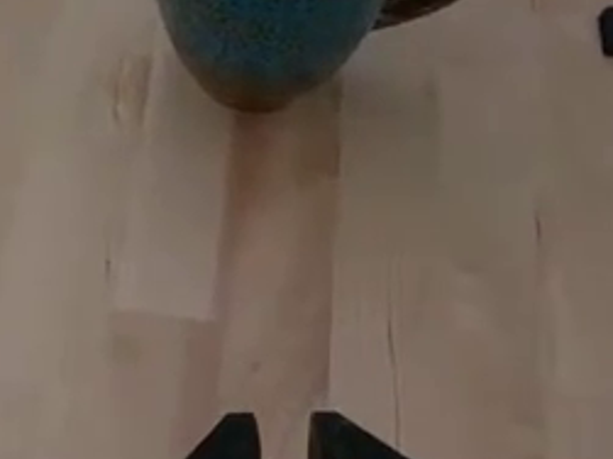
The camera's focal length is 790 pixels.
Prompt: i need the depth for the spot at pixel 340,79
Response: 39.7cm.

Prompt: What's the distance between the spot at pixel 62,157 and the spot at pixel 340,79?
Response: 13.9cm.

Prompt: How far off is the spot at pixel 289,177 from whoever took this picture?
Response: 36.9cm.

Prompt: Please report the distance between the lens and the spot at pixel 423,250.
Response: 36.5cm.

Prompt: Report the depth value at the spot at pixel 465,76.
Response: 41.0cm.

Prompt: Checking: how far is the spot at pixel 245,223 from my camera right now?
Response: 35.5cm.

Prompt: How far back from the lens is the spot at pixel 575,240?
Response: 38.0cm.

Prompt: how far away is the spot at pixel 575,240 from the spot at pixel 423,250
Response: 7.2cm.

